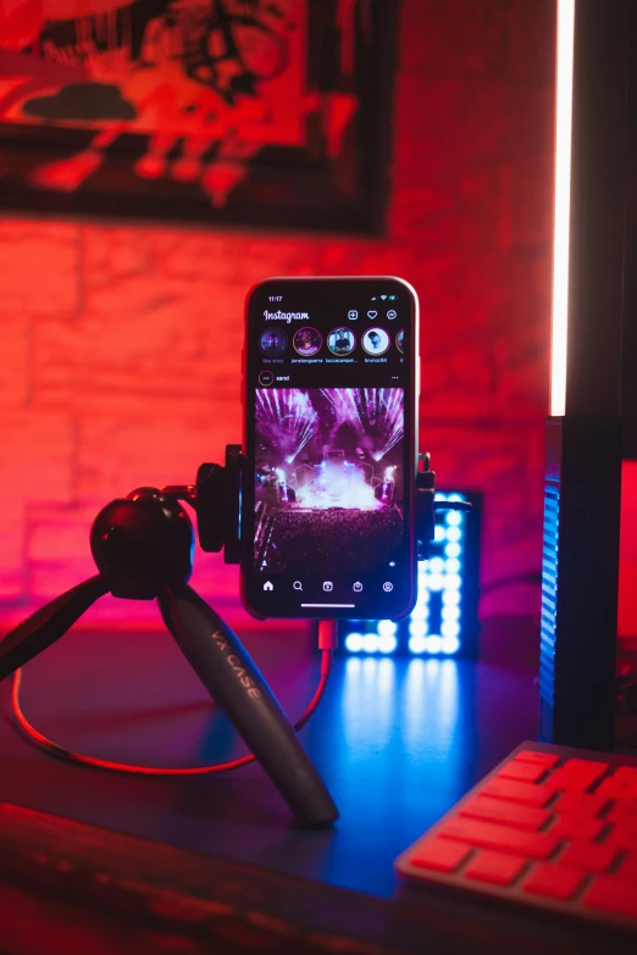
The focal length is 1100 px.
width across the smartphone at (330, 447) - 7.7 cm
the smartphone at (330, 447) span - 15.2 cm
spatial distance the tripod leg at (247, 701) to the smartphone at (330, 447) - 13.3 cm
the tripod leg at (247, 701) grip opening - 1.9 cm
